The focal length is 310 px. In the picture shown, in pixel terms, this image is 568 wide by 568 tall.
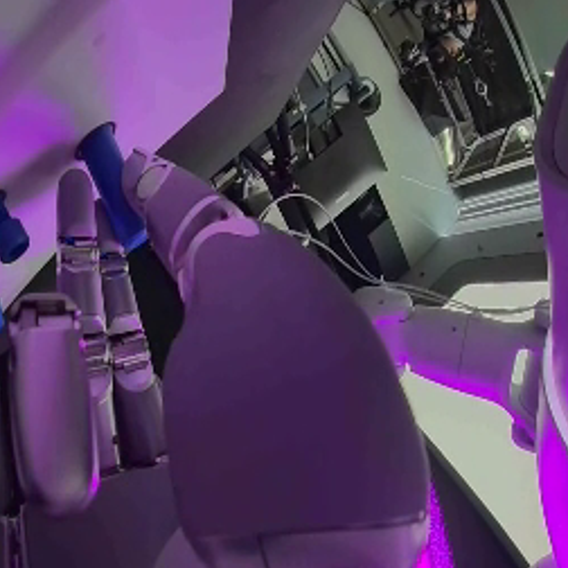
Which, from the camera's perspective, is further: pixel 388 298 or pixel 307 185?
pixel 307 185

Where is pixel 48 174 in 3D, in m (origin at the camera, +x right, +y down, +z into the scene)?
(-0.091, -0.037, 0.092)

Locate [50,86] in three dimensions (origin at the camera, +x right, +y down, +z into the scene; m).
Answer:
(-0.061, -0.046, 0.060)

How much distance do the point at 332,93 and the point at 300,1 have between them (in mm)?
1302

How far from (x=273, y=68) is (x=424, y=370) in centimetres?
38.2

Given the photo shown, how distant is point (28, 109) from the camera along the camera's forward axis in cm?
5.8

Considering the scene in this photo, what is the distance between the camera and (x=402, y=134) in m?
2.750

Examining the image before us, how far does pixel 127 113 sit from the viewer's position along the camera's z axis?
114 mm

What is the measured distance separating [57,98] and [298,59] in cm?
29.6

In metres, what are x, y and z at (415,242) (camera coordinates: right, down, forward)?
(1.317, -0.318, 2.972)

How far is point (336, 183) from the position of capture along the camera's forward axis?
150.1 cm

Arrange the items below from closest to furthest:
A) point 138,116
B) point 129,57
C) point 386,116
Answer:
1. point 129,57
2. point 138,116
3. point 386,116

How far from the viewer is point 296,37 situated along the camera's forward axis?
9.36 inches

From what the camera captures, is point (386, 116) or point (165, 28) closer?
point (165, 28)

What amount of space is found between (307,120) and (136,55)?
1435 mm

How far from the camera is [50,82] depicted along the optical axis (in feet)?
0.192

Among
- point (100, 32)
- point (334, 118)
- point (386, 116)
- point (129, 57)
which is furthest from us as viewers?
point (386, 116)

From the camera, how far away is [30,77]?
0.051 m

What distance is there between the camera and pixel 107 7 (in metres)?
0.057

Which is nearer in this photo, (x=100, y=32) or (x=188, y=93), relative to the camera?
(x=100, y=32)

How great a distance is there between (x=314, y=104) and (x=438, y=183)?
2060 mm

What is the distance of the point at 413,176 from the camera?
284.4 centimetres

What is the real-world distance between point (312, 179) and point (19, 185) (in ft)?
4.848
